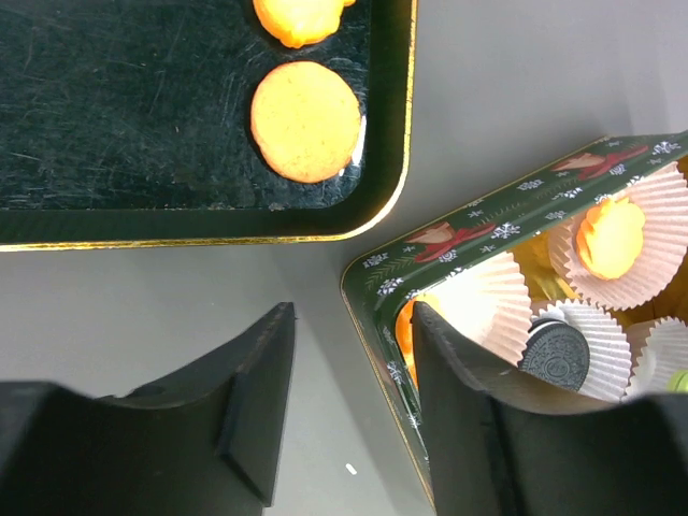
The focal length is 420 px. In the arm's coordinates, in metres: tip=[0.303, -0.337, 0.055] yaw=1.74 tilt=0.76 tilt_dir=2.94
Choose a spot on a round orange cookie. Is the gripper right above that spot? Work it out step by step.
Round orange cookie: pixel (304, 108)
Going straight down, the gripper lands at: (324, 288)
Error right in the picture: about -0.010 m
Error up in the picture: about 0.073 m
Picture right, in the arm's axes = (cos(yaw), sin(yaw)) = (cos(1.74), sin(1.74)) = (-0.168, 0.986)
Picture up, in the arm's axes = (-sin(yaw), cos(yaw)) = (-0.986, -0.168)
Move = error right * picture right + error up * picture up = -0.010 * (-0.168, 0.986) + 0.073 * (-0.986, -0.168) = (-0.070, -0.022) m
Target = tip + move = (0.303, -0.337) + (-0.070, -0.022) = (0.233, -0.359) m
Distance to move = sqrt((-0.070)^2 + (-0.022)^2) = 0.073 m
Lined up (within 0.02 m)? 0.073 >= 0.02, so no
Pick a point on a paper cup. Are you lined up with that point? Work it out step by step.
Paper cup: pixel (660, 194)
Going straight down, the gripper lands at: (324, 288)
Error right in the picture: about 0.167 m
Error up in the picture: about 0.040 m
Picture right, in the arm's axes = (cos(yaw), sin(yaw)) = (cos(1.74), sin(1.74)) = (-0.168, 0.986)
Picture up, in the arm's axes = (-sin(yaw), cos(yaw)) = (-0.986, -0.168)
Move = error right * picture right + error up * picture up = 0.167 * (-0.168, 0.986) + 0.040 * (-0.986, -0.168) = (-0.067, 0.158) m
Target = tip + move = (0.303, -0.337) + (-0.067, 0.158) = (0.236, -0.179) m
Distance to move = sqrt((-0.067)^2 + 0.158^2) = 0.172 m
Lined up (within 0.02 m)? 0.172 >= 0.02, so no
